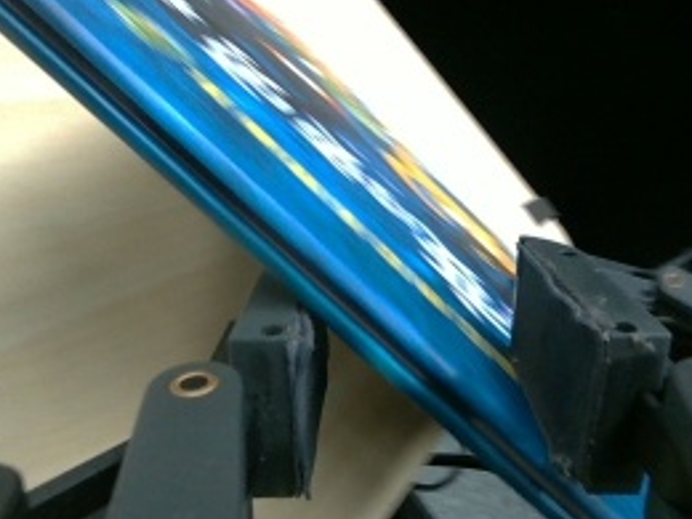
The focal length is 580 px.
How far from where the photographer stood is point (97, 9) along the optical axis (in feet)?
0.275

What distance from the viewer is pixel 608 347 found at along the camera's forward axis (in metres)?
0.070

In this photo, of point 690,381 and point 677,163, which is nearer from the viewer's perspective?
point 690,381

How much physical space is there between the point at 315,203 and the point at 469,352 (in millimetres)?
36

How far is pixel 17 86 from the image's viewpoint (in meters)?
0.211

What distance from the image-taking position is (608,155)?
2.403 ft

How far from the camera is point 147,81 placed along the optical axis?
0.254 ft

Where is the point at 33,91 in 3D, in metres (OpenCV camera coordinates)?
(-0.114, -0.062, 0.214)

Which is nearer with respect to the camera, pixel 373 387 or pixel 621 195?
pixel 373 387

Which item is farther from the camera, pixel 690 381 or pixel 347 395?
pixel 347 395

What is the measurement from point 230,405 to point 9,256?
0.142 meters

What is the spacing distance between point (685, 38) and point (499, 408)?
2.351 ft

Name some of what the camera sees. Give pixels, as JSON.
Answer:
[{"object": "tilted book", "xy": [344, 192]}]

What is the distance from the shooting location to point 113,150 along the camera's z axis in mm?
224

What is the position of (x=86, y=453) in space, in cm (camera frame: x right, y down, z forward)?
(-7.0, 5.2, 16.0)

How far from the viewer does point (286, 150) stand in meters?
0.105

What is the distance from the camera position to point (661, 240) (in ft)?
2.436

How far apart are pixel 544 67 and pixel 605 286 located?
727mm
